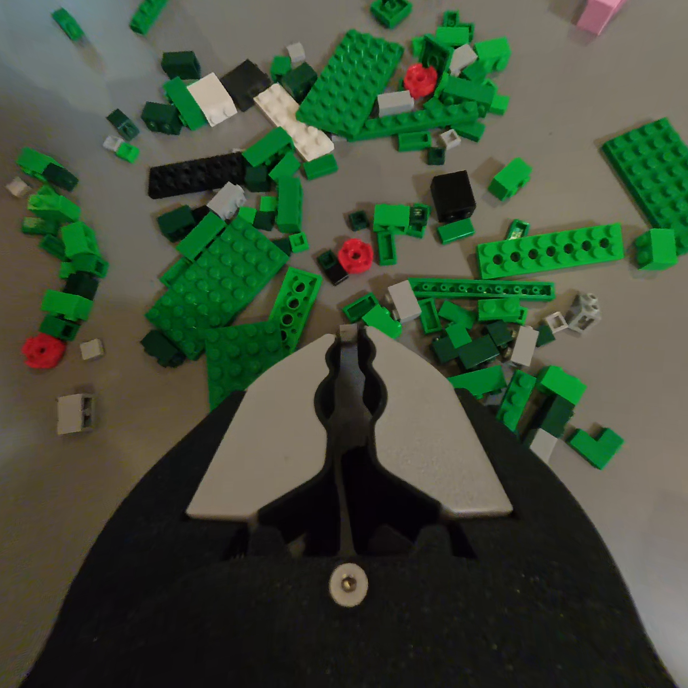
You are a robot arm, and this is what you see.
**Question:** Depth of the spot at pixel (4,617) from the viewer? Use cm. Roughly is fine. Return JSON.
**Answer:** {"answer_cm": 13}

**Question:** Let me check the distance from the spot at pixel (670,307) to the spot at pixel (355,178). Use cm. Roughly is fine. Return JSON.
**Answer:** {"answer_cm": 16}

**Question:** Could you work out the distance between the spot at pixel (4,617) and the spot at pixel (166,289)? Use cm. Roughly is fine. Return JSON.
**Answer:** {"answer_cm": 15}

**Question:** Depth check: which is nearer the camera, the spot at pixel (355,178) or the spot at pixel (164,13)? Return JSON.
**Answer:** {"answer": "spot at pixel (355,178)"}

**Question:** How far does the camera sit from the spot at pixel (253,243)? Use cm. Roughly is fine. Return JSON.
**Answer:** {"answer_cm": 16}

